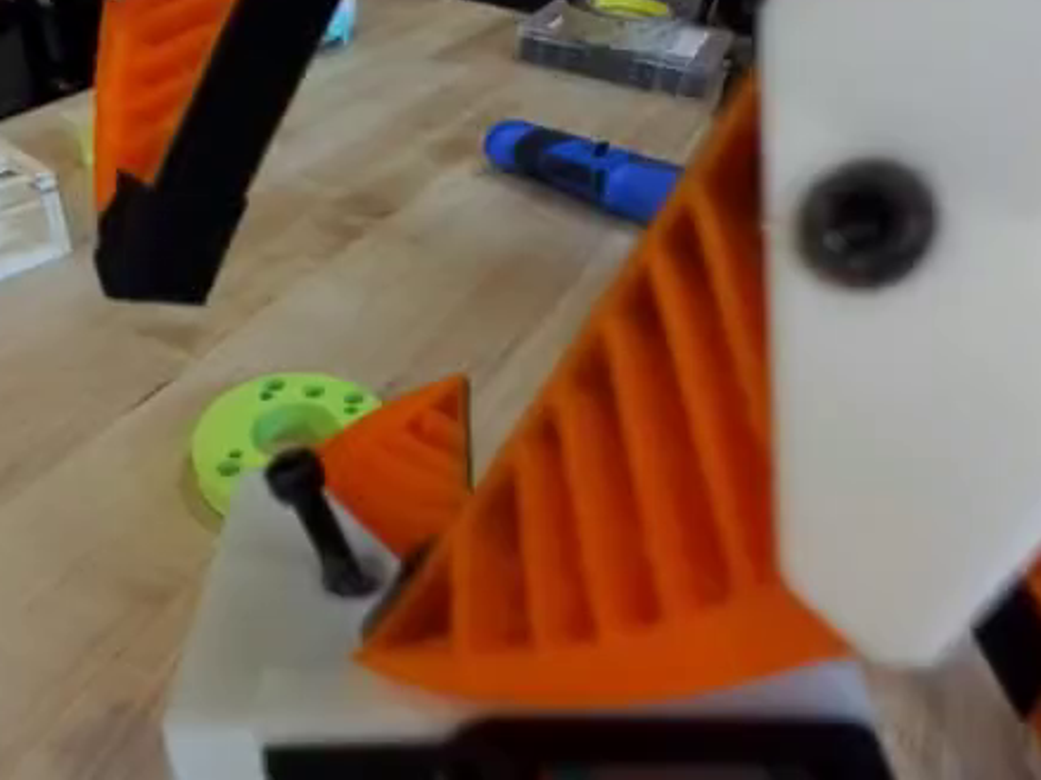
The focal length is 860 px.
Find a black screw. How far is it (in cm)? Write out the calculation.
Position in the image: (311, 518)
Opposite edges: (282, 451), (356, 598)
Size in pixels = √((356 - 282)² + (598 - 451)²) = 165 px
Physical size ≈ 2.5 cm
Distance from the camera = focal length · physical size / size in pixels = 860 · 2.5 / 165 = 13.0 cm
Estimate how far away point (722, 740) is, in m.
0.090
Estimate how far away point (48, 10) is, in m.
2.447
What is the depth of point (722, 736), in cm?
9.0
